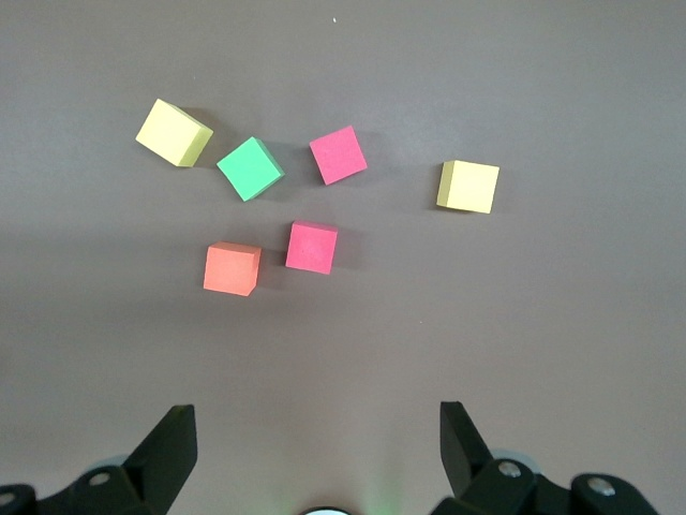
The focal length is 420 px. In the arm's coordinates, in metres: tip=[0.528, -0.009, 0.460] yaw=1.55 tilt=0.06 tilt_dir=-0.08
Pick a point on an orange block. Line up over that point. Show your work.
Orange block: at (232, 265)
Going straight down, the gripper lands at: (335, 249)
Error right in the image: about -0.142 m
Error up in the image: about -0.020 m
Image right, in the arm's axes = (cos(yaw), sin(yaw)) = (cos(1.55), sin(1.55)) = (0.021, 1.000)
Image up, in the arm's axes = (-sin(yaw), cos(yaw)) = (-1.000, 0.021)
Move = error right * image right + error up * image up = -0.142 * (0.021, 1.000) + (-0.020) * (-1.000, 0.021) = (0.017, -0.142) m
Goal = tip + move = (0.528, -0.009) + (0.017, -0.142) = (0.545, -0.151) m
Length of the move = sqrt(0.017^2 + (-0.142)^2) = 0.143 m
Lined up before moving (within 0.02 m)? 0.143 >= 0.02, so no
